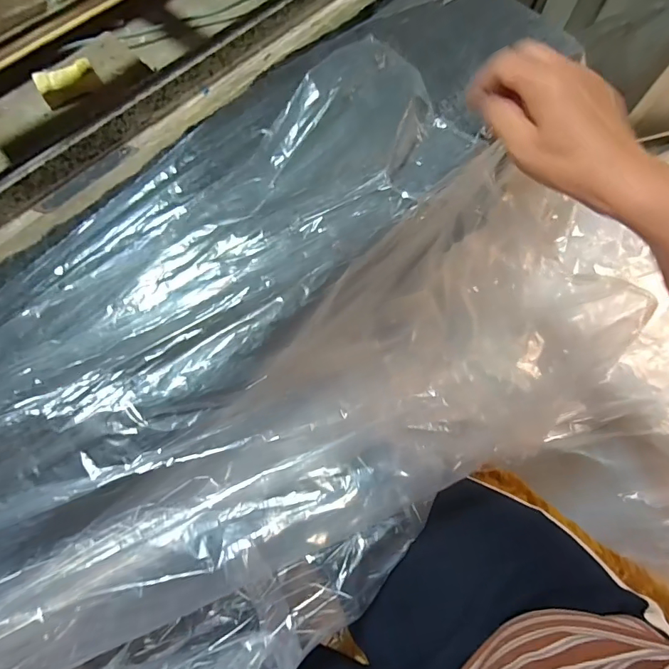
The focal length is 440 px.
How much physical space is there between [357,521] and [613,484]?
1.837 ft

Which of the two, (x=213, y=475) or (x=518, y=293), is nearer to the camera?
(x=213, y=475)

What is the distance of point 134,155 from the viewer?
38.9 centimetres

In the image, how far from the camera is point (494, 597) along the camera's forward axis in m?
0.400

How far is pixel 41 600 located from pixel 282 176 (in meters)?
0.357

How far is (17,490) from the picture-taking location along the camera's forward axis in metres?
0.290

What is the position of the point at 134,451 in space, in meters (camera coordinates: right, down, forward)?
(-0.141, 0.083, 0.308)

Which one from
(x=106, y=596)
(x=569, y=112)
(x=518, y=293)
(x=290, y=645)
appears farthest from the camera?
(x=518, y=293)

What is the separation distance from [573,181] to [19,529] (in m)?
0.432

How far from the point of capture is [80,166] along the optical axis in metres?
0.380

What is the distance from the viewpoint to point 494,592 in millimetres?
402

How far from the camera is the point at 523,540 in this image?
42.2 cm

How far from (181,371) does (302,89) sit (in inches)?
9.86

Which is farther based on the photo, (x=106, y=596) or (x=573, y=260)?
(x=573, y=260)

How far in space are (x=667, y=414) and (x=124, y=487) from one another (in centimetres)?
73.7

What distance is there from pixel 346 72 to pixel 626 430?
66.2 centimetres

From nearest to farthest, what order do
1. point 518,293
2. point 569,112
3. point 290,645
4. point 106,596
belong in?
point 569,112 < point 106,596 < point 290,645 < point 518,293

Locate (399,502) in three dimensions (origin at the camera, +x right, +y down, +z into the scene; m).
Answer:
(0.060, 0.156, 0.404)

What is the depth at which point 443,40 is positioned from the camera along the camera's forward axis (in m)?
0.425

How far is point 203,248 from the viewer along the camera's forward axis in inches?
14.06

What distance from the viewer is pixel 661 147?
1251 millimetres

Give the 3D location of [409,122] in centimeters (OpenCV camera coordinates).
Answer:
(6.5, -18.4, 37.8)

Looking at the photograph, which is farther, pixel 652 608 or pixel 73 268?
pixel 652 608
